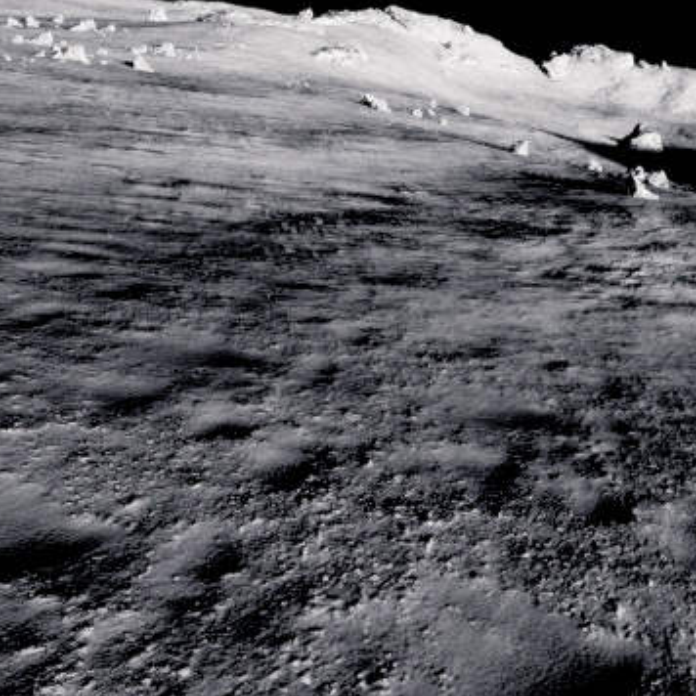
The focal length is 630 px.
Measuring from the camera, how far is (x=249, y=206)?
1881 centimetres

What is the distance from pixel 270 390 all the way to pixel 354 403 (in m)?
1.07

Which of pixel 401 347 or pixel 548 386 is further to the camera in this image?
pixel 401 347

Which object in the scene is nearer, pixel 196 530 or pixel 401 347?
pixel 196 530

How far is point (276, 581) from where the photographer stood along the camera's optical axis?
5.17 meters

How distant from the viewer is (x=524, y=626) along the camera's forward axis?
198 inches

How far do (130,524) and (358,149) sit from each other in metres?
33.1

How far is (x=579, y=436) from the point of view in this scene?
817cm

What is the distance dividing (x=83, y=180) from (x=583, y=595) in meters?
18.0

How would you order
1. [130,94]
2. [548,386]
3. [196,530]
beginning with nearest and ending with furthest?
[196,530], [548,386], [130,94]

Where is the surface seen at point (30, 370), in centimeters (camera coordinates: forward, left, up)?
(781, 365, -18)

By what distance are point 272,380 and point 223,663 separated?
4344mm

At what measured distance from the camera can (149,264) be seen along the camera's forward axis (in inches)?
492

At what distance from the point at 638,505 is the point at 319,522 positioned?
349 centimetres

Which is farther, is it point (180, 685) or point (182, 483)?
point (182, 483)

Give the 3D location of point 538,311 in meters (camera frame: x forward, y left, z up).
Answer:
(13.59, -4.26, 0.85)

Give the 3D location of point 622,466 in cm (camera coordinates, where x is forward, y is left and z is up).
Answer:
(759, -333, -138)

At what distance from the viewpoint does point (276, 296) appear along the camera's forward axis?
11.9 metres

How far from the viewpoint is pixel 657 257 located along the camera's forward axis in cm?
2040

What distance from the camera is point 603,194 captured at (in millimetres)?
30819

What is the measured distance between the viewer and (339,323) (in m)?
10.9

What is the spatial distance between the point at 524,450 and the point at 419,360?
2.65m

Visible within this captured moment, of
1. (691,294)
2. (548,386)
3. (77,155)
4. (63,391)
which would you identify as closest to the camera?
(63,391)
